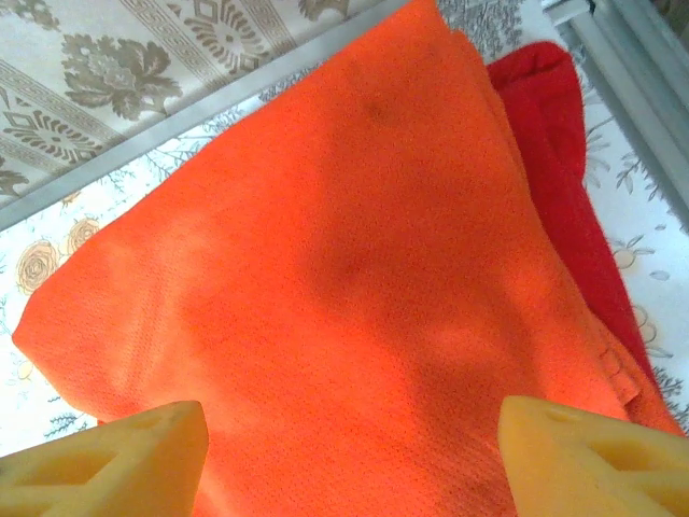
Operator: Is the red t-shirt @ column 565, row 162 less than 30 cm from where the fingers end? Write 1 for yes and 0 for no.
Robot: 1
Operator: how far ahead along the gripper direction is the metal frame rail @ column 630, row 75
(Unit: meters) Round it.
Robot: 0.14 m or so.
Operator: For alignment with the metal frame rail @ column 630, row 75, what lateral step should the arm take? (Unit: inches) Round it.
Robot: That's 5 in right.
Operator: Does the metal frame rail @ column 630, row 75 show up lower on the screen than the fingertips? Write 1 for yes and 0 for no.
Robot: 0.
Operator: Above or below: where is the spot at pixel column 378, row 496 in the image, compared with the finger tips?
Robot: The spot at pixel column 378, row 496 appears below the finger tips in the image.
